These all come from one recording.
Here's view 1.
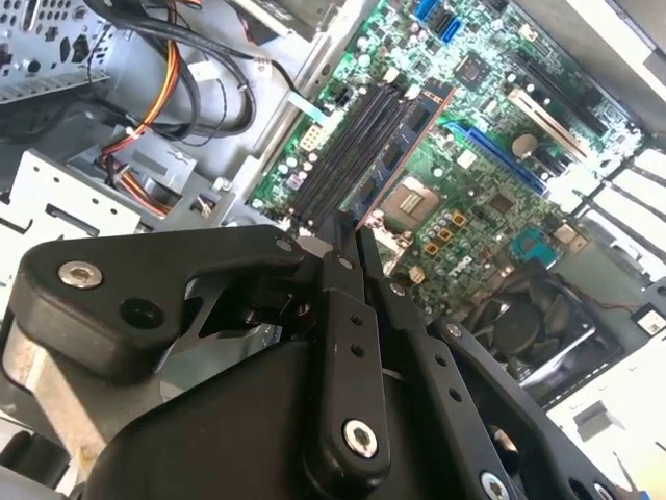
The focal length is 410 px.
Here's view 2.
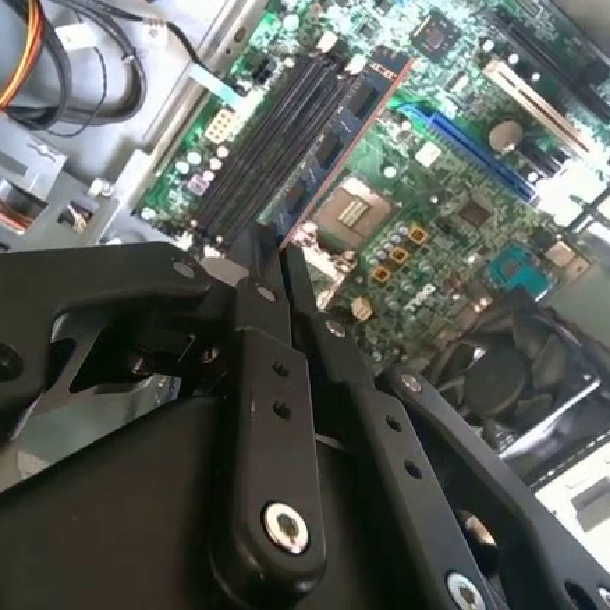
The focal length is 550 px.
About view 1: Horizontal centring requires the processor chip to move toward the left.
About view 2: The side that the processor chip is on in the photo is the right.
